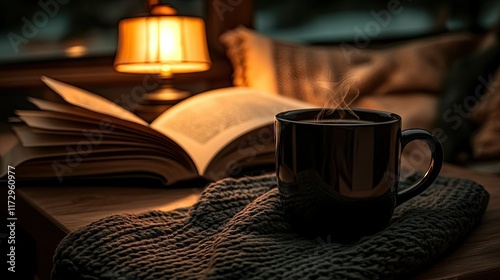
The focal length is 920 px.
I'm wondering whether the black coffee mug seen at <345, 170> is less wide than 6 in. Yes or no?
Yes.
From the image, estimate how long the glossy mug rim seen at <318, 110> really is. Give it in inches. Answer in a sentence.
A ruler laid along the glossy mug rim seen at <318, 110> would read about 3.7 in.
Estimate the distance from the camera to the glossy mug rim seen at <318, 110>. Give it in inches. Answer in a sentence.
Measured from the camera, the glossy mug rim seen at <318, 110> is 27.4 in away.
